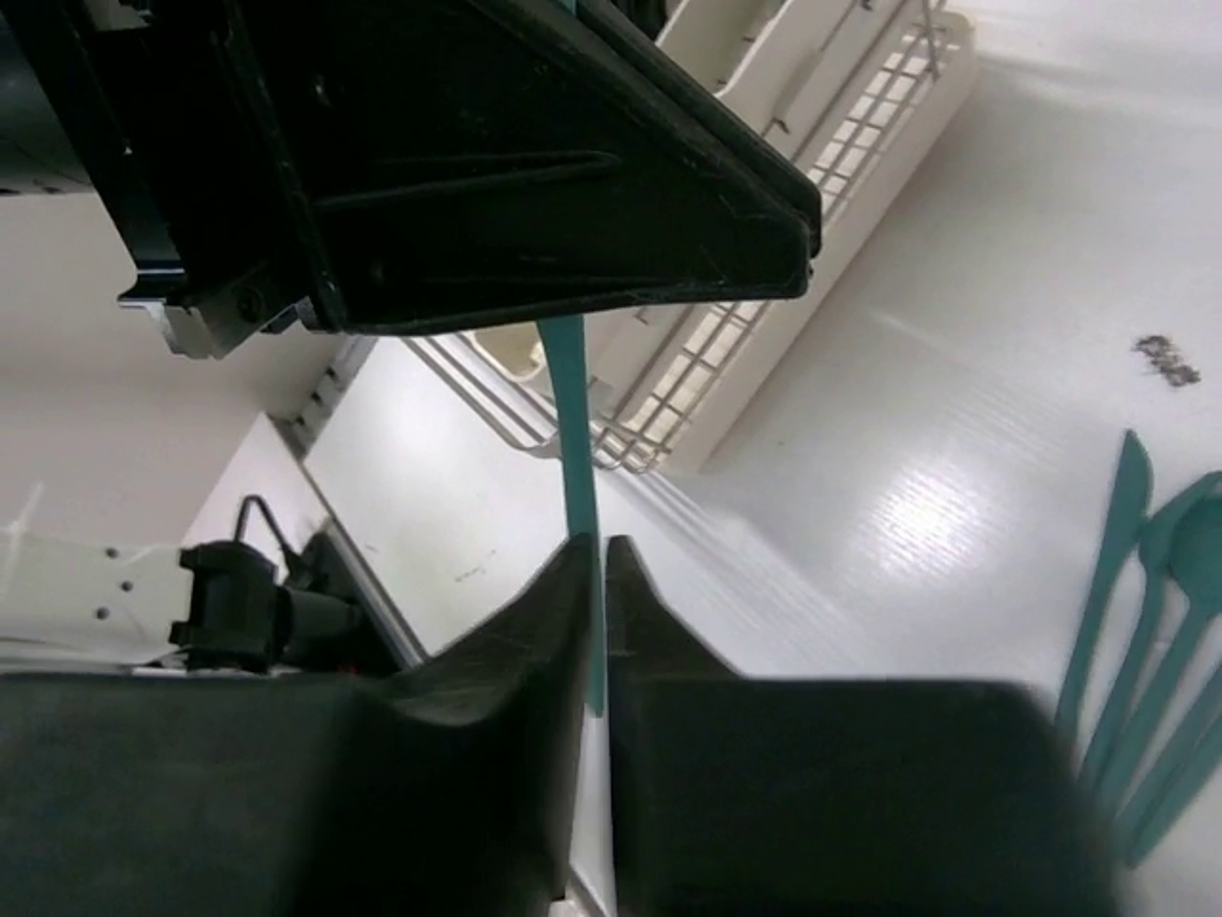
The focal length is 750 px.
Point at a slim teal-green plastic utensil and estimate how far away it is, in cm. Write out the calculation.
Pixel: (1135, 478)
Edges: (1068, 739), (1142, 445)
Span in pixels = sqrt((1142 - 1068)**2 + (739 - 445)**2) = 303 px
True span ~ 12.9 cm
Distance = focal length * true span / span in pixels = 750 * 12.9 / 303 = 31.9 cm
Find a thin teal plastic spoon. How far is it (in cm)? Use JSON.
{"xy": [1159, 530], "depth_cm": 30.5}
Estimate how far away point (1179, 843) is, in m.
0.28
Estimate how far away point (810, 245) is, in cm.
12.2
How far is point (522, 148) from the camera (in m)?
0.12
